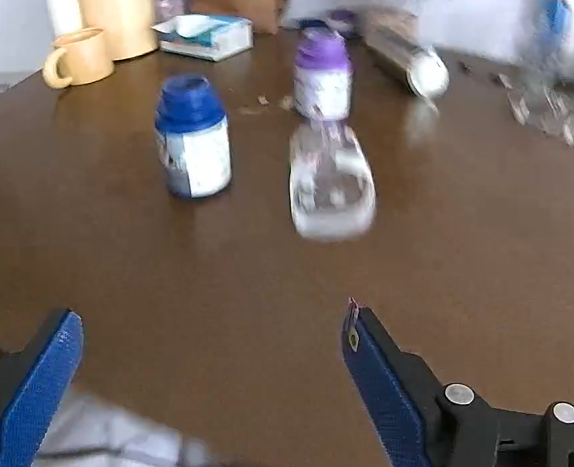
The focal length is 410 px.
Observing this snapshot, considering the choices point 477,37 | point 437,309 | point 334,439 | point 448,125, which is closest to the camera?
point 334,439

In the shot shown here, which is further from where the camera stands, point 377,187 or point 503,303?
point 377,187

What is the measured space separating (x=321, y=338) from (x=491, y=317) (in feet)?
0.42

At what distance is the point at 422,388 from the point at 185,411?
18.0 cm

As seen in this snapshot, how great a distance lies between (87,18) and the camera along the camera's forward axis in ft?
1.95

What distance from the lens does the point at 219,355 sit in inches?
9.92

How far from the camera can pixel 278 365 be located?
248 mm

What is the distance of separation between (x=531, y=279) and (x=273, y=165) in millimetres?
266

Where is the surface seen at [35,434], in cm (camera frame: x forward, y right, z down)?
(7.0, -5.2, 4.6)

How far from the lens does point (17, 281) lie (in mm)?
282

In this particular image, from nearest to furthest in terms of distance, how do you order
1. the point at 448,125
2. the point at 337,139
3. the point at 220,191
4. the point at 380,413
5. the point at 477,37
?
1. the point at 380,413
2. the point at 337,139
3. the point at 220,191
4. the point at 448,125
5. the point at 477,37

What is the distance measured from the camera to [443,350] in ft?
0.84

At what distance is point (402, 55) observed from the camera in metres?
0.53

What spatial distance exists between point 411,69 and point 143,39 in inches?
18.55

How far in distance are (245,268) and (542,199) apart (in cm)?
31.4

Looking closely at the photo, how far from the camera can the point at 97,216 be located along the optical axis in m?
0.35

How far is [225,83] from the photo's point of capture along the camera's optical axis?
562mm

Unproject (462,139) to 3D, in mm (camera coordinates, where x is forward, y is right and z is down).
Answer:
(453, 214, -106)

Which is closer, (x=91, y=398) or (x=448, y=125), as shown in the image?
(x=91, y=398)

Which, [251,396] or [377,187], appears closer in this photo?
[251,396]

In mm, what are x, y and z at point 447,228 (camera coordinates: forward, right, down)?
(342, 141, -2)

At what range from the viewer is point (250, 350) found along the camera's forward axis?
256 millimetres

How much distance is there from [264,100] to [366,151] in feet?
0.55
